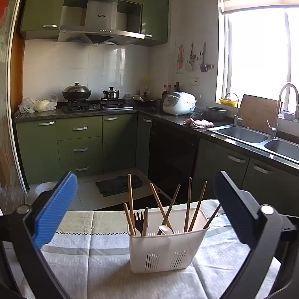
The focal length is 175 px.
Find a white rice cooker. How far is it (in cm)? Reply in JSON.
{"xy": [178, 102], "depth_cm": 156.6}
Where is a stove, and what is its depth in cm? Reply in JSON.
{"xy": [95, 105], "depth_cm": 184.2}
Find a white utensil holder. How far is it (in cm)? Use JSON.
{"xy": [166, 246], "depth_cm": 24.8}
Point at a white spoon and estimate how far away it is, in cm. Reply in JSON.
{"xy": [166, 229], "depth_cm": 25.5}
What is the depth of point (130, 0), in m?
1.632
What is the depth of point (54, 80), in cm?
181.3
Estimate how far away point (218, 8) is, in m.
1.397
